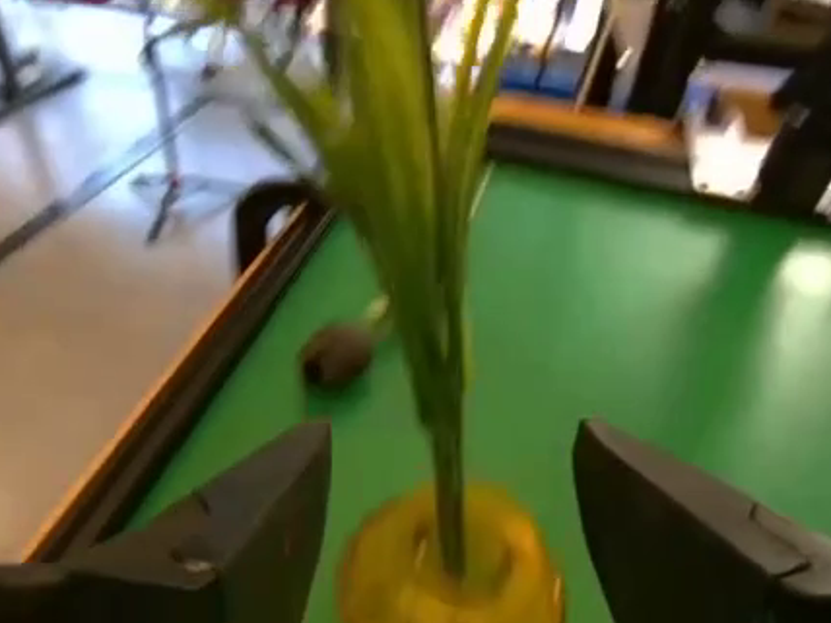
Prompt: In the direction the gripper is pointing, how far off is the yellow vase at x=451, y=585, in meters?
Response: About 0.053 meters.

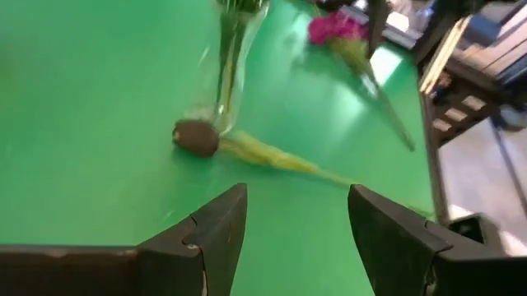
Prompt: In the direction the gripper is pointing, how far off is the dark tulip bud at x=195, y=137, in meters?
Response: About 0.154 meters.

